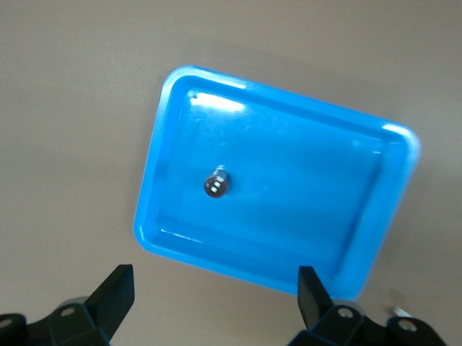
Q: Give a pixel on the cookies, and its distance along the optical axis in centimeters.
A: Cookies not visible
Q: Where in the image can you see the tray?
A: (375, 238)
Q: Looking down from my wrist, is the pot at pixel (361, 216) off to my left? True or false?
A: Pot not visible
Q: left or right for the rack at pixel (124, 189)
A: Can't see any rack
